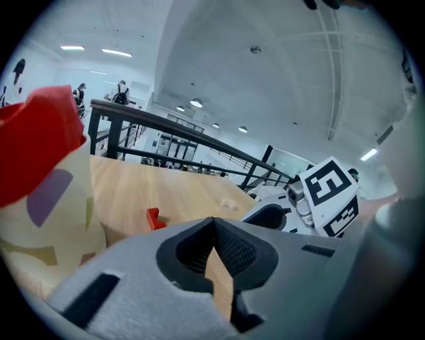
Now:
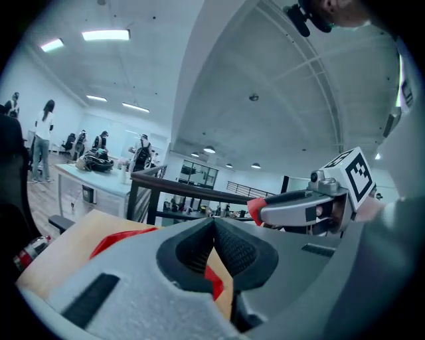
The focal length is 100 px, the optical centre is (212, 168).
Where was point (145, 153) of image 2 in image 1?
[122, 99]
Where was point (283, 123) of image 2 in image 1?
[281, 90]
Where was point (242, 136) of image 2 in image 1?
[234, 94]
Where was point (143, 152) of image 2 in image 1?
[120, 98]
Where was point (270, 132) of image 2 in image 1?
[265, 96]
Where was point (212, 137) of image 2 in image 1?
[201, 91]
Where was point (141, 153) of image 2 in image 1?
[118, 99]
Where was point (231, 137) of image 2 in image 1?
[222, 93]
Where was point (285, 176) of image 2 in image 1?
[270, 146]
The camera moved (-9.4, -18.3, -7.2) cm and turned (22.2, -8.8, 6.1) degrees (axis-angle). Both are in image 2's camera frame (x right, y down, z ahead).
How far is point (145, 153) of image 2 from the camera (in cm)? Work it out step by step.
Same point in image 1: (122, 99)
Lens distortion: too large to triangulate
Depth by eye: about 210.9 cm
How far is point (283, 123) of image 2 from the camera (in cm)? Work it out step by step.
Same point in image 1: (281, 90)
Lens distortion: too large to triangulate
Depth by eye: about 288.3 cm
